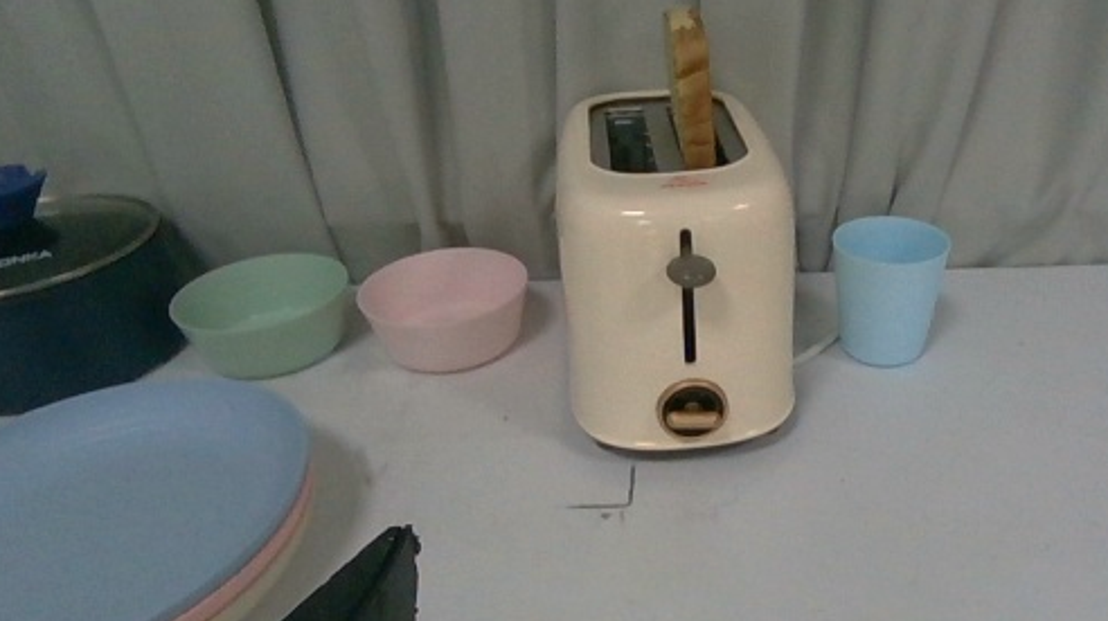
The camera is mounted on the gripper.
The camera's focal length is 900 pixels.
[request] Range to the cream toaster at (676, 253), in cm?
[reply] 45.7 cm.
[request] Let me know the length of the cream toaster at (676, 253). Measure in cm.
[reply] 19.6 cm.
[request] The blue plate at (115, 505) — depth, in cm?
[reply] 49.7 cm.
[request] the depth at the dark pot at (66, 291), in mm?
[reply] 565 mm.
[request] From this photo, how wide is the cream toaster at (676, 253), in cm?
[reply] 12.6 cm.
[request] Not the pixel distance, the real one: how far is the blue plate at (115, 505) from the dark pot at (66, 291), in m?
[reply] 0.159 m.
